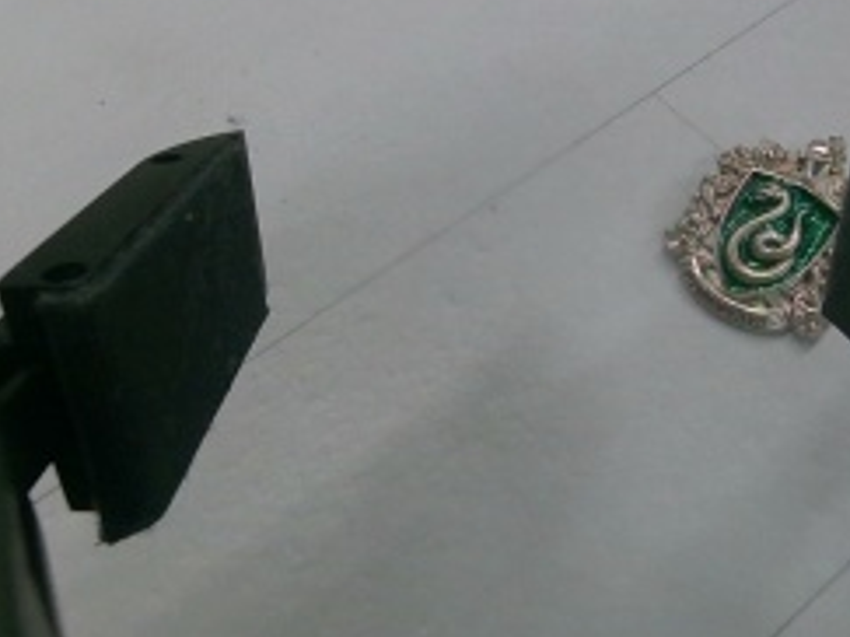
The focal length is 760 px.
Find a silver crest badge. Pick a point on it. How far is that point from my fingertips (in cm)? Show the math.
Where the fingertips would meet: pixel (530, 219), depth ~ 10.8 cm
Silver crest badge: pixel (750, 236), depth ~ 14.3 cm
Ahead = object depth - fingertip depth = 14.3 - 10.8 = 3.5 cm
Right of the fingertips ~ 4.3 cm
Down from the fingertips ~ 0.2 cm
Total distance = sqrt(ahead**2 + right**2 + down**2) = sqrt(3.5**2 + 4.3**2 + 0.2**2) = 5.5 cm
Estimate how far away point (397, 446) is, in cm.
13.7
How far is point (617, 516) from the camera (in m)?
0.13
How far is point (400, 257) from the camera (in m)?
0.16
